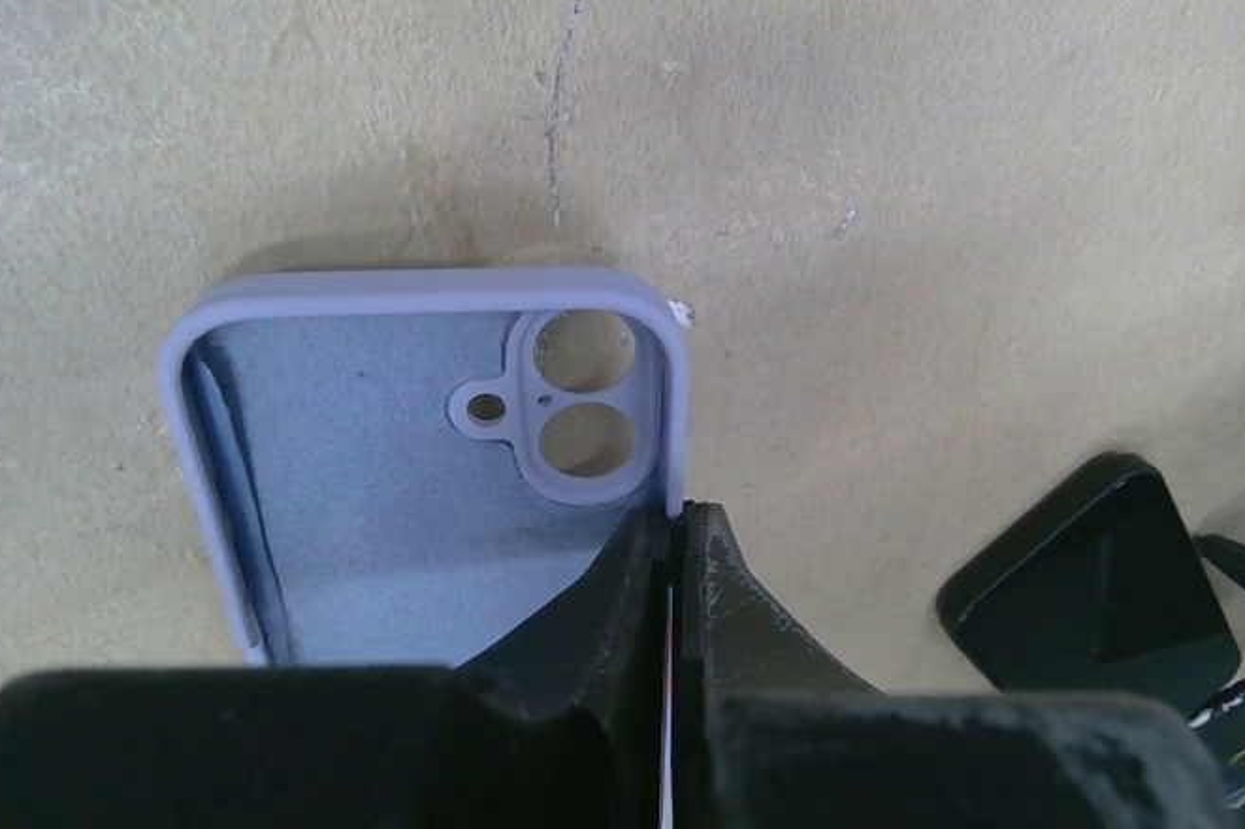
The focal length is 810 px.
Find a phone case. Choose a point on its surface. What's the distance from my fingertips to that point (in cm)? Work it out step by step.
Where the fingertips would meet: at (679, 521), depth ≈ 14.8 cm
Phone case: at (396, 522), depth ≈ 14.3 cm
Ahead = object depth - fingertip depth = 14.3 - 14.8 = -0.5 cm
Right of the fingertips ≈ -5.0 cm
Down from the fingertips ≈ 0.0 cm
Total distance = √(ahead² + right² + down²) = √((-0.5)² + (-5.0)² + 0.0²) = 5.0 cm
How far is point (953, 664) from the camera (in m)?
0.236
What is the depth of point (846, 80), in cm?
14.3
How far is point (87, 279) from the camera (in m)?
0.115
